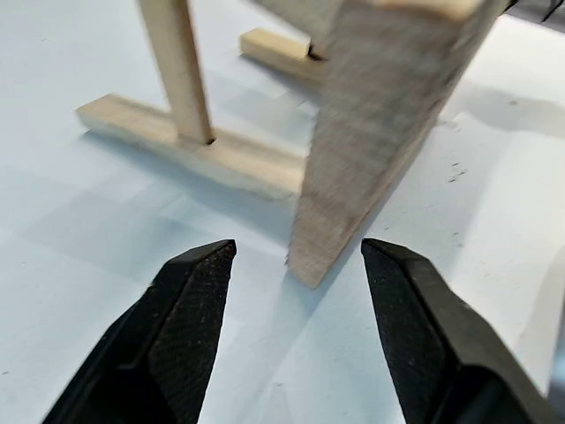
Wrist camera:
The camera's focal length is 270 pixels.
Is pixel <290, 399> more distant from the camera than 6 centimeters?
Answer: yes
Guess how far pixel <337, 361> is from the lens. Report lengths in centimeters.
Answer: roughly 14.1 centimeters
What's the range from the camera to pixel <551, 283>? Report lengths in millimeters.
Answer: roughly 183 millimeters
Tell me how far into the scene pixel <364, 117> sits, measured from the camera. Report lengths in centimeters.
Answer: roughly 7.5 centimeters
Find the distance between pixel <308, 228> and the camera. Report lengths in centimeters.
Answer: roughly 12.5 centimeters
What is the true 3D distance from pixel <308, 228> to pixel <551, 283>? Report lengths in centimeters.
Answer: roughly 18.6 centimeters
